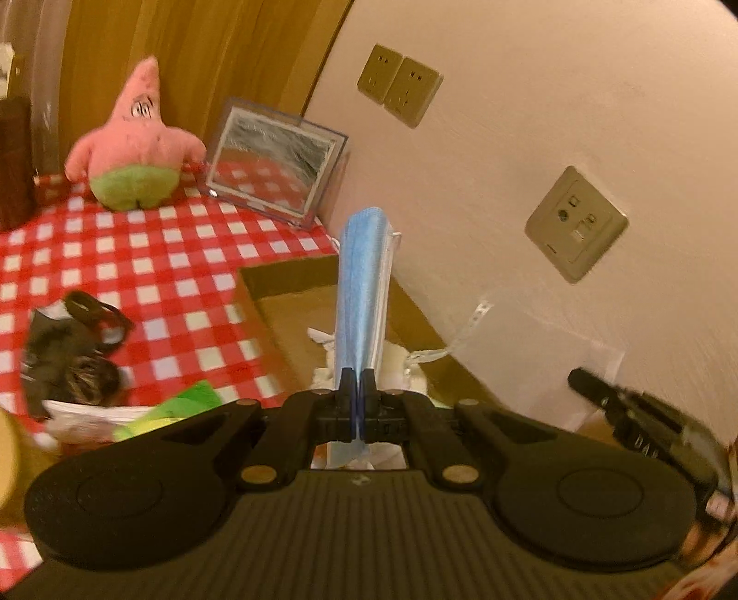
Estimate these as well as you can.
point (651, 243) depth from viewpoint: 22.6 cm
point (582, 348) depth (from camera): 29.5 cm
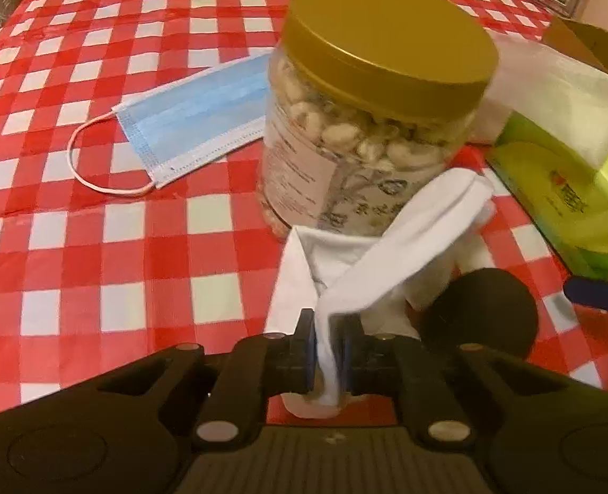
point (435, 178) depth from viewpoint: 16.6 cm
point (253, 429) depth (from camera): 6.4 cm
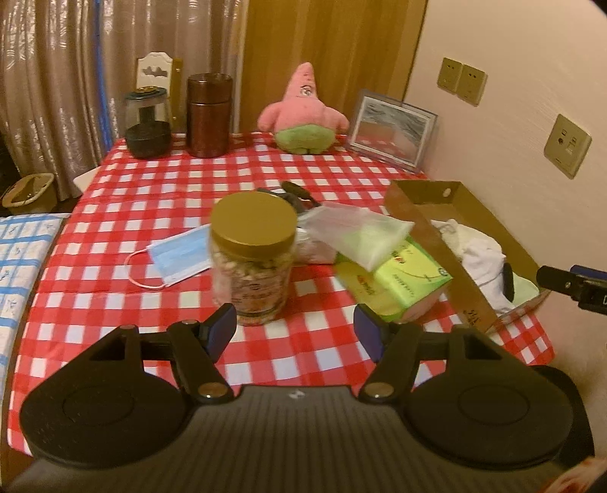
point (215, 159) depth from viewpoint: 63.6 cm
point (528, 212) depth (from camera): 40.8 cm
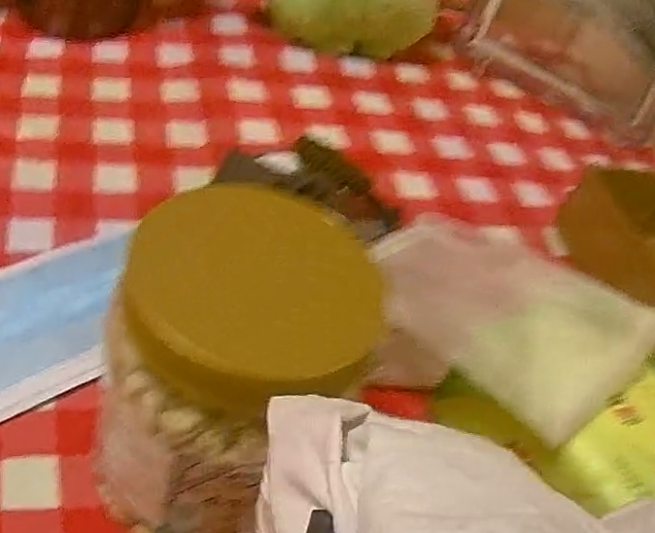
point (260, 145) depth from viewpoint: 52.0 cm
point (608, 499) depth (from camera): 27.8 cm
